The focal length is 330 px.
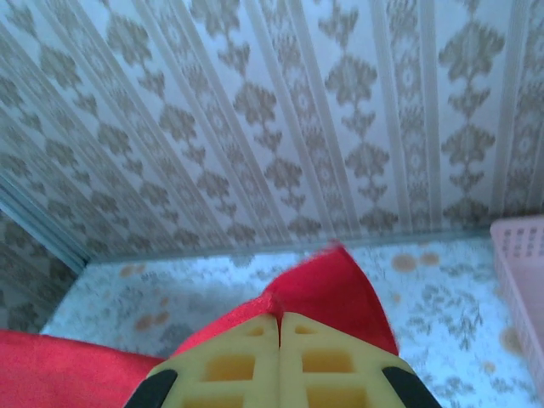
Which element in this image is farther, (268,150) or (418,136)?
(268,150)

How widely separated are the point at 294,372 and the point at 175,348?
23.28 inches

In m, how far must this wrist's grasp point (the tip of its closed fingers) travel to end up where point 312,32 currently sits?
0.403

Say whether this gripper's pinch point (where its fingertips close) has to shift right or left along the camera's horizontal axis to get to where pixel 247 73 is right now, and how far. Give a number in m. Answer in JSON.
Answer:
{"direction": "left", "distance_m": 0.038}

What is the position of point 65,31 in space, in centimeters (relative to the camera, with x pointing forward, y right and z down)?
(46.7, -29.7, -24.6)

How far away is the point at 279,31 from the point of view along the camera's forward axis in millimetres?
415

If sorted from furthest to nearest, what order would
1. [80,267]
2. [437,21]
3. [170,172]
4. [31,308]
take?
[80,267], [31,308], [170,172], [437,21]

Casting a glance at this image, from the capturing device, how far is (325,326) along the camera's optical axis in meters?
0.081

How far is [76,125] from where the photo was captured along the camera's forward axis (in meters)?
0.588

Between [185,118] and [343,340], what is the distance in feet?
1.684

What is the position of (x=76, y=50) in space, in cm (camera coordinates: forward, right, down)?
(48.6, -29.4, -22.7)

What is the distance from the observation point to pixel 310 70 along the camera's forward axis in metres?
0.441

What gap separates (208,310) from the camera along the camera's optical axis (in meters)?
0.615

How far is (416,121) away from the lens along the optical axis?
0.461 meters

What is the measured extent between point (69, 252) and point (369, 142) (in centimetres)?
80.4

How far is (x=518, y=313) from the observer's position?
393 mm

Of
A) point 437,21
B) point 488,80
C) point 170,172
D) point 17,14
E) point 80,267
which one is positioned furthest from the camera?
point 80,267

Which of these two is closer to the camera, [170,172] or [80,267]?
[170,172]

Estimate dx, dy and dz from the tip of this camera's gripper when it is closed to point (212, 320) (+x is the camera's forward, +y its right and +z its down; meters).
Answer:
(0.504, -0.114, 0.176)

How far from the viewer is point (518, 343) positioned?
0.413 m

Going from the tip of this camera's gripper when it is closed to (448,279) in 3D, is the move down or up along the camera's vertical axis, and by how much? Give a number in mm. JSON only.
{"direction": "down", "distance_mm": 80}

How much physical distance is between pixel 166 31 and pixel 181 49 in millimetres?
28

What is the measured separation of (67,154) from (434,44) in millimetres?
654

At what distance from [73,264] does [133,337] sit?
1.251 feet

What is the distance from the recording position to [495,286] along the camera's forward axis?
473mm

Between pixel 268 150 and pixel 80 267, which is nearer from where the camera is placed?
pixel 268 150

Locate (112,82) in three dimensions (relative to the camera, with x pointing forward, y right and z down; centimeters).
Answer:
(51.2, -25.2, -18.9)
